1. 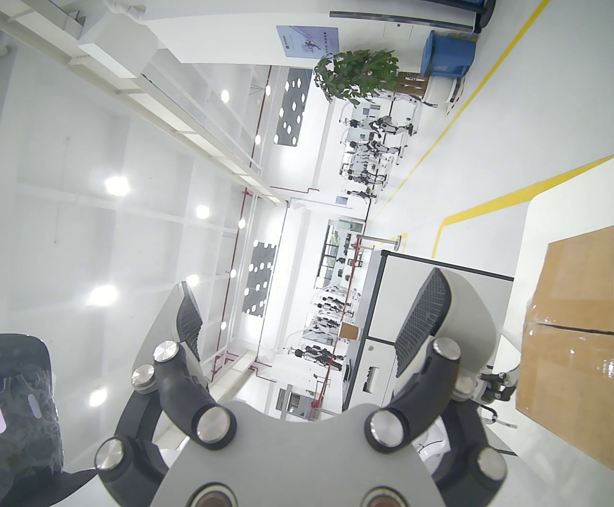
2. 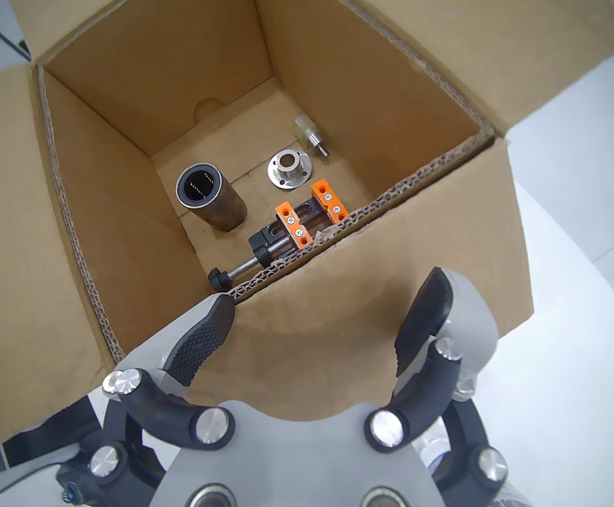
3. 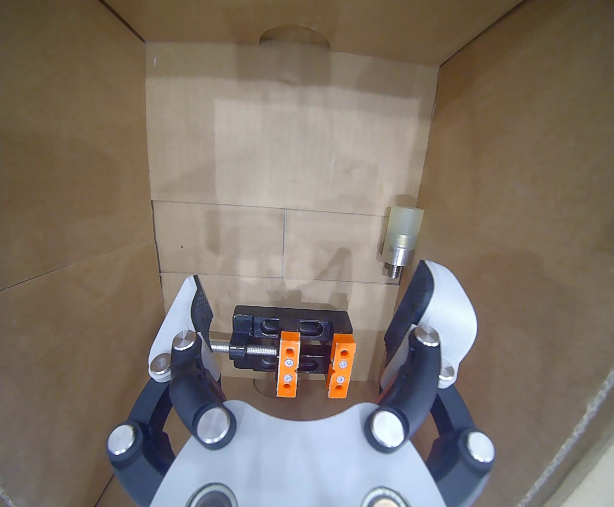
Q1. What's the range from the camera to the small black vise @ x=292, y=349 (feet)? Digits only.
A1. 0.6

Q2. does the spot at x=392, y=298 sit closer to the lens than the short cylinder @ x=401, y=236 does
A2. No

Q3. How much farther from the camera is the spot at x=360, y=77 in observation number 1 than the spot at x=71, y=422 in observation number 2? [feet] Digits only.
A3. 7.5

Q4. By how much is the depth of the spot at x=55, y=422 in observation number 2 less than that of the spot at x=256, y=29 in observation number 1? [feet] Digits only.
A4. 7.4

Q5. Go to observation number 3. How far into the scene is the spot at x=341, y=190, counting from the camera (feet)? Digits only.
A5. 0.6

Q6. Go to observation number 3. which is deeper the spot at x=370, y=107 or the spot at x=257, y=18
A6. spot at x=370, y=107

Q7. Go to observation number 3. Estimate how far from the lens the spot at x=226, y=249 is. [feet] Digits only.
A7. 0.7

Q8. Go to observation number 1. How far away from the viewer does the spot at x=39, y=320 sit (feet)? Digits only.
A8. 10.4

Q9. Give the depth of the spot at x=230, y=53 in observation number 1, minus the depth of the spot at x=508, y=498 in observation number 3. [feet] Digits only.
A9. 10.2

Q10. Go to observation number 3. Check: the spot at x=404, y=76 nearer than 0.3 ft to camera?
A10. No

